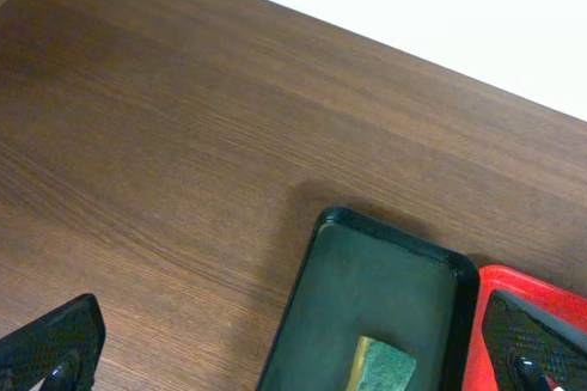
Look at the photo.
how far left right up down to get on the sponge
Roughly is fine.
Right: 9 cm, then down: 26 cm

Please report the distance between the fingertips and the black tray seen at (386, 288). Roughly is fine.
Approx. 37 cm

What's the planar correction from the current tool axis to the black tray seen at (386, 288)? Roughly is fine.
Right: 10 cm, then down: 23 cm

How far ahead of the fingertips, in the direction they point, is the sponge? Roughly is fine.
Approx. 19 cm

